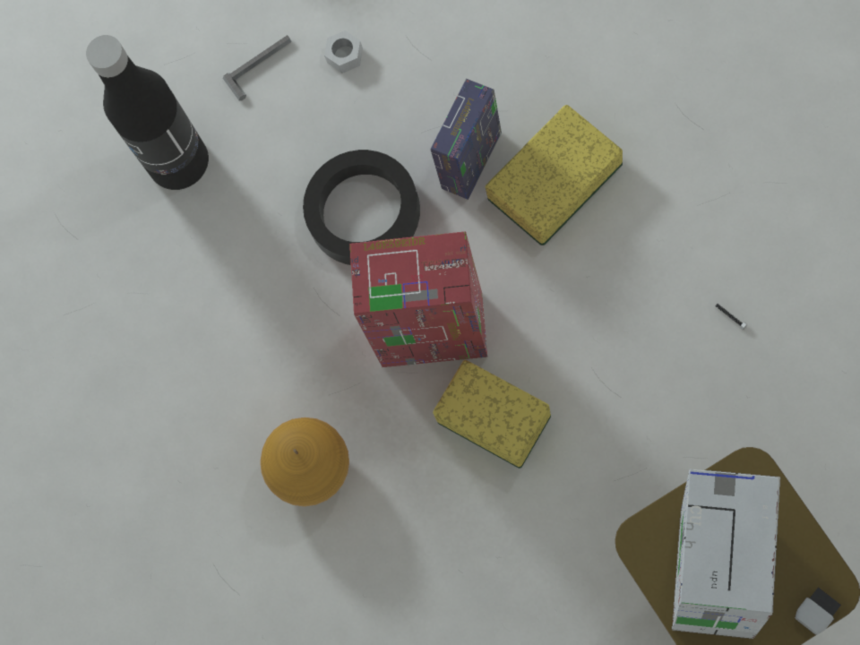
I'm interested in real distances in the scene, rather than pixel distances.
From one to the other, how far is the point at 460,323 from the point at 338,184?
23.9 centimetres

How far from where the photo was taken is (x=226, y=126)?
5.034 ft

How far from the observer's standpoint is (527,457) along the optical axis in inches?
55.26

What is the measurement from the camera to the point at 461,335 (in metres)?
1.37

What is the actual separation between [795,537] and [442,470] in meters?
0.32

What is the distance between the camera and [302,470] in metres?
1.36

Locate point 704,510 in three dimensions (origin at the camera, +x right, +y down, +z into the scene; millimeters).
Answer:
(187, 128, 1093)

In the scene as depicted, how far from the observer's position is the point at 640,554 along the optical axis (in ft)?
4.10

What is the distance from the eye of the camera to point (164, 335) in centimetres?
147.9

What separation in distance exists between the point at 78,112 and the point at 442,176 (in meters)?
0.37

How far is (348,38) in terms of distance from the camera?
152.8 centimetres

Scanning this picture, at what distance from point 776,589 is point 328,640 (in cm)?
39.0

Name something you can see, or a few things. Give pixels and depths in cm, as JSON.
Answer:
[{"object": "hex key", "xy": [251, 64], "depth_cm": 154.2}, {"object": "box", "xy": [467, 139], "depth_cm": 139.8}]

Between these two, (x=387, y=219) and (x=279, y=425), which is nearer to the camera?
(x=279, y=425)

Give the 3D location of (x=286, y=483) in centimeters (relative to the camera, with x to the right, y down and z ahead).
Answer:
(-12.2, 13.6, 136.1)

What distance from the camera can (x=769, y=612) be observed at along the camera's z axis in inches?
42.08

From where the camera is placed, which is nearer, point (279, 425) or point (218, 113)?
point (279, 425)

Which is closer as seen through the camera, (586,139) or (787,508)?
(787,508)
